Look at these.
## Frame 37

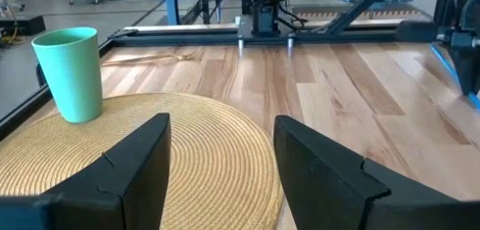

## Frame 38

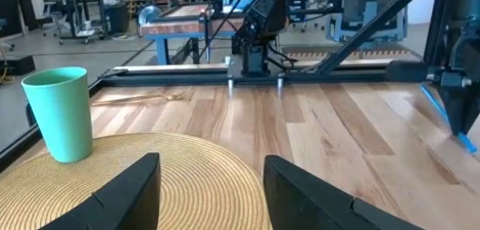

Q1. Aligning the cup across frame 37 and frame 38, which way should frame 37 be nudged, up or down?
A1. down

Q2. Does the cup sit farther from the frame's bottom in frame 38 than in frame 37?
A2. no

